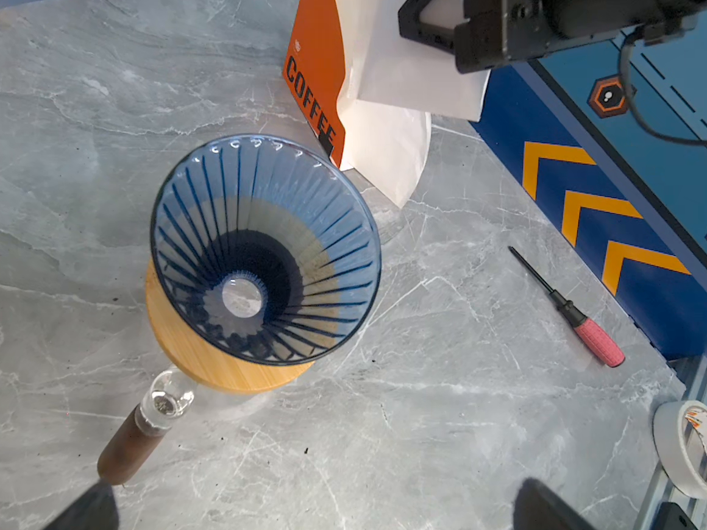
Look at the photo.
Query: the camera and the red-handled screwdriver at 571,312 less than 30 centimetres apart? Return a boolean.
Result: false
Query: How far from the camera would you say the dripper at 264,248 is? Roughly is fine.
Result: 22 centimetres
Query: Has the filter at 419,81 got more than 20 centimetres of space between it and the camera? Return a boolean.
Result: true
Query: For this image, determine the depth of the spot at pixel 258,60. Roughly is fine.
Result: 44 centimetres
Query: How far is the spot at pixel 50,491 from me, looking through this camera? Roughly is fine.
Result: 23 centimetres
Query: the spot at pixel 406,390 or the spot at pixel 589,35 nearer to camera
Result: the spot at pixel 589,35
